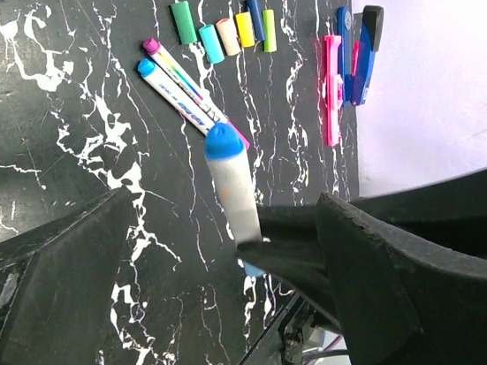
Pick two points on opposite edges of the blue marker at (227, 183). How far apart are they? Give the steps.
Physical size ≈ 1.3 cm
Opposite edges: (215, 187), (250, 178)
Size in the image = √((250 - 215)² + (187 - 178)²) = 36 px
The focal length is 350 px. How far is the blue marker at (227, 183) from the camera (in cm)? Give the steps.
Distance from the camera = focal length · physical size / size in the image = 350 · 1.3 / 36 = 12.6 cm
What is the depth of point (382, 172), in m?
0.654
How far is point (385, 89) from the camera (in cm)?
60.7
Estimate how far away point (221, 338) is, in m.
0.335
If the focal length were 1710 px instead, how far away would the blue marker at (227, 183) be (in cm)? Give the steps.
Distance from the camera = focal length · physical size / size in the image = 1710 · 1.3 / 36 = 61.8 cm
